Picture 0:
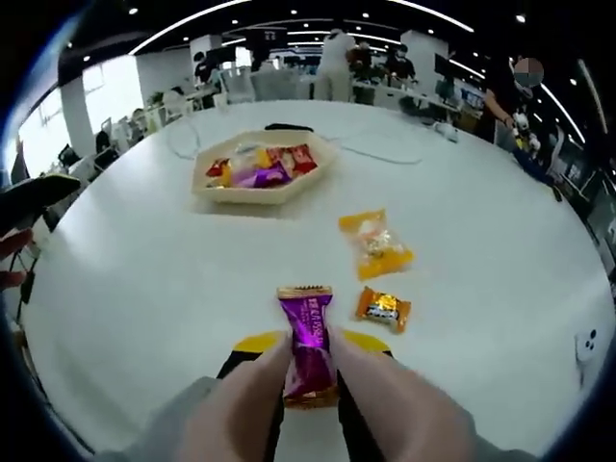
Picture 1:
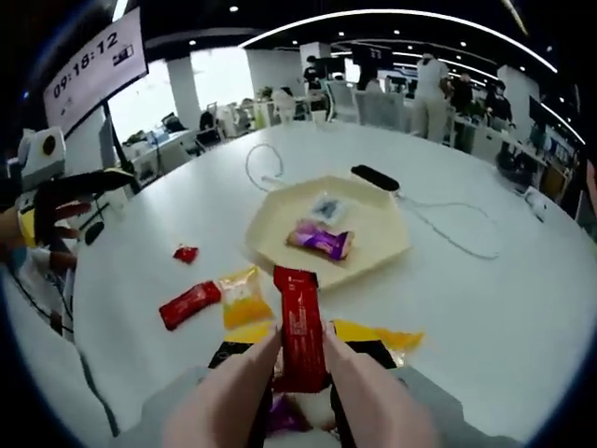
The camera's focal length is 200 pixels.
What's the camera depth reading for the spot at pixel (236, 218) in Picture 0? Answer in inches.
Roughly 8.5 inches.
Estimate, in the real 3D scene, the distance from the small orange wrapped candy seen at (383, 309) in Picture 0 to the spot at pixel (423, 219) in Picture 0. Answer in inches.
About 5.5 inches apart.
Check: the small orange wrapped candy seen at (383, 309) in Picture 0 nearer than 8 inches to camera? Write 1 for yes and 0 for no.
1
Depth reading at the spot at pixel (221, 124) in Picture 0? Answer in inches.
It's roughly 20.0 inches from the lens.
